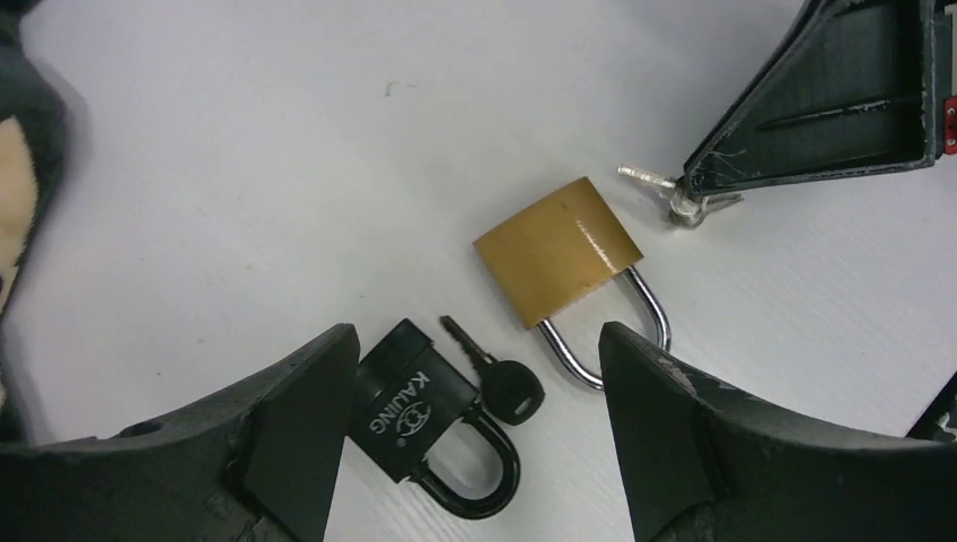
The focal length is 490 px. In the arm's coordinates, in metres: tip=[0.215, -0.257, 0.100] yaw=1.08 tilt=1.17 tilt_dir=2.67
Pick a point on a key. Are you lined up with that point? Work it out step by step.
Key: at (512, 392)
Where the gripper would land if lowered vertically: (491, 362)
Offset right in the picture ≈ 0.010 m
Offset up in the picture ≈ -0.014 m
Picture right, in the arm's axes = (cos(yaw), sin(yaw)) = (cos(1.08), sin(1.08)) = (0.471, 0.882)
Picture up, in the arm's axes = (-sin(yaw), cos(yaw)) = (-0.882, 0.471)
Move = offset right × picture right + offset up × picture up = 0.010 × (0.471, 0.882) + (-0.014) × (-0.882, 0.471) = (0.017, 0.002) m
Target = tip + move = (0.215, -0.257) + (0.017, 0.002) = (0.232, -0.255) m
Length of the move = √(0.017² + 0.002²) = 0.017 m
Lined up (within 0.02 m)? 0.017 < 0.02, so yes
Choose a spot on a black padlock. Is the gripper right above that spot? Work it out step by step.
Black padlock: at (416, 394)
Where the gripper would land if lowered vertically: (491, 362)
Offset right in the picture ≈ -0.031 m
Offset up in the picture ≈ -0.016 m
Picture right, in the arm's axes = (cos(yaw), sin(yaw)) = (cos(1.08), sin(1.08)) = (0.471, 0.882)
Picture up, in the arm's axes = (-sin(yaw), cos(yaw)) = (-0.882, 0.471)
Move = offset right × picture right + offset up × picture up = -0.031 × (0.471, 0.882) + (-0.016) × (-0.882, 0.471) = (0.000, -0.035) m
Target = tip + move = (0.215, -0.257) + (0.000, -0.035) = (0.215, -0.292) m
Length of the move = √(0.000² + (-0.035)²) = 0.035 m
Lined up (within 0.02 m)? 0.035 ≥ 0.02, so no
